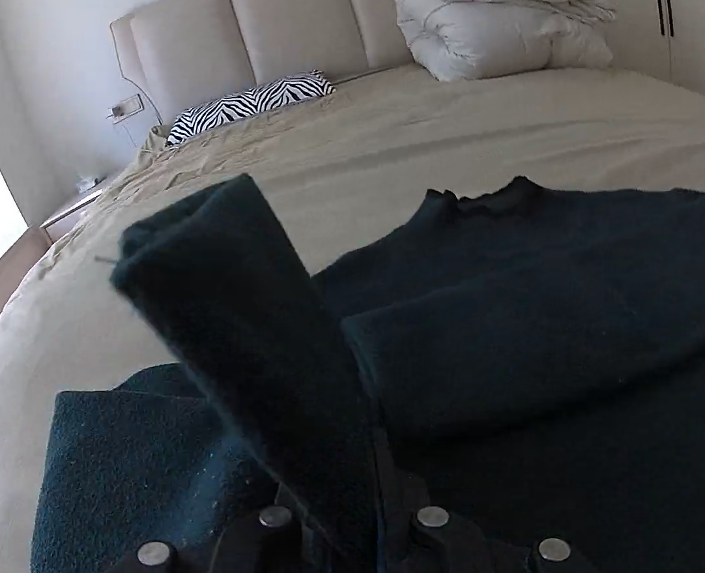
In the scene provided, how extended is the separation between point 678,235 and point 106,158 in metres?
2.133

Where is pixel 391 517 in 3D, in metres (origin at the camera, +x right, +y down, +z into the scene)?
(0.009, 0.050, 0.075)

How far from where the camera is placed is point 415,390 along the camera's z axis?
0.204m

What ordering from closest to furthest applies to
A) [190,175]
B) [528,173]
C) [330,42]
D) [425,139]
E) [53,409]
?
[53,409], [528,173], [425,139], [190,175], [330,42]

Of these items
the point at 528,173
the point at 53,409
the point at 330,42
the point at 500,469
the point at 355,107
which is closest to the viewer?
the point at 500,469

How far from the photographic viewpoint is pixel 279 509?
3.03 inches

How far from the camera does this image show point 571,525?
129 millimetres

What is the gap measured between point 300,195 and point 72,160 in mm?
1843

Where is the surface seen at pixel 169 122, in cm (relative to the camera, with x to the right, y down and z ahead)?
(-74.3, -69.5, 143.1)

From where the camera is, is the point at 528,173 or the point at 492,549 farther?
the point at 528,173

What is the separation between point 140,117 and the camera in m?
1.579

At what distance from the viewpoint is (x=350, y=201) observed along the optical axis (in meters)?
0.449

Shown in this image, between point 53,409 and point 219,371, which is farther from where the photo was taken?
point 53,409

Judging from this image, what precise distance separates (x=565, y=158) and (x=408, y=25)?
118.9cm

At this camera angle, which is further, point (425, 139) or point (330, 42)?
point (330, 42)

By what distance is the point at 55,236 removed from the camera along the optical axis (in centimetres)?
146.8

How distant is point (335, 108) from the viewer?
105.9 centimetres

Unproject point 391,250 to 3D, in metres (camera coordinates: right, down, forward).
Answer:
(0.032, -0.029, 0.320)

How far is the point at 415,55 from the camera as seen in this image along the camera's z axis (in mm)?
1329

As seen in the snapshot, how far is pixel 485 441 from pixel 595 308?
0.124 meters

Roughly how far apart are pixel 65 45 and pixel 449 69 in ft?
5.758

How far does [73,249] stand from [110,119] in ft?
4.428

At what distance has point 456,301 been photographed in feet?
0.847
